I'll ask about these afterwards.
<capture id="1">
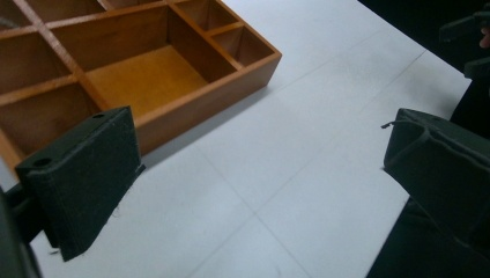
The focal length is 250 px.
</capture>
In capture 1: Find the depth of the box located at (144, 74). 10.9 in.
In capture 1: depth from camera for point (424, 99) 16.9 in.
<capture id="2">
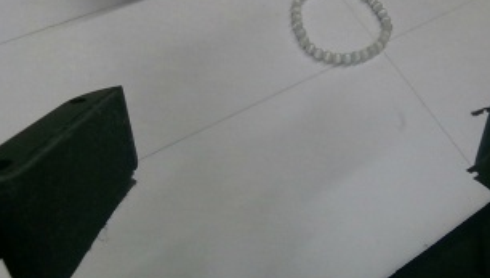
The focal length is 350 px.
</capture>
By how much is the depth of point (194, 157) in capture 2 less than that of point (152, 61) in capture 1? 4.6 in.
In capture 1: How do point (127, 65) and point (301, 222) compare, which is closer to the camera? Point (301, 222).
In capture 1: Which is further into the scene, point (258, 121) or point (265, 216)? Point (258, 121).
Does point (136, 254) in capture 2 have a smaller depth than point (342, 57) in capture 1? Yes.
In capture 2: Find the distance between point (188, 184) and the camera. 6.7 in.
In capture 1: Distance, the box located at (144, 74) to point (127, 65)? 0.9 in.
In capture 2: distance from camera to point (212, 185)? 6.7 in.
